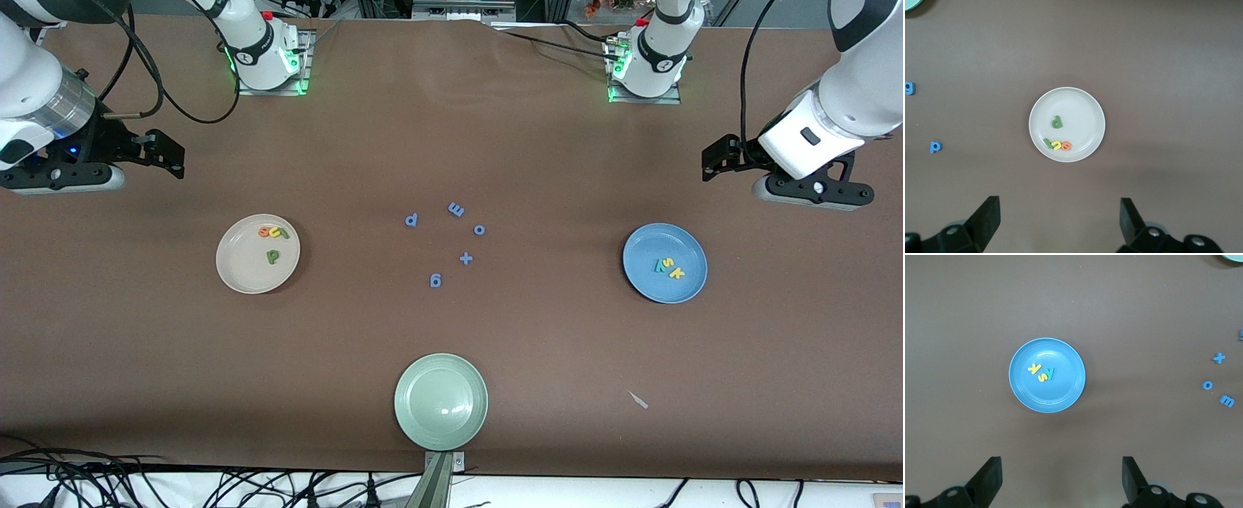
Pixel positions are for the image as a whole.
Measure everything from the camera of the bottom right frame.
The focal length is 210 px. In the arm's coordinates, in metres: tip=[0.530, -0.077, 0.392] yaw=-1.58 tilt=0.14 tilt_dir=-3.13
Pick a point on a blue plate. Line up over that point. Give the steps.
Blue plate: pixel (1057, 394)
Spot straight below the gripper: (1071, 373)
Error right in the image ≈ -0.036 m
Error up in the image ≈ -0.057 m
Image right, in the arm's axes = (cos(yaw), sin(yaw)) = (cos(-1.58), sin(-1.58)) = (-0.009, -1.000)
Image up, in the arm's axes = (-sin(yaw), cos(yaw)) = (1.000, -0.009)
Move = error right × image right + error up × image up = -0.036 × (-0.009, -1.000) + (-0.057) × (1.000, -0.009) = (-0.057, 0.037) m
Target = tip + move = (0.530, -0.077) + (-0.057, 0.037) = (0.473, -0.040) m
Length of the move = √((-0.057)² + 0.037²) = 0.068 m
Lined up already (within 0.02 m)? 0.068 ≥ 0.02, so no
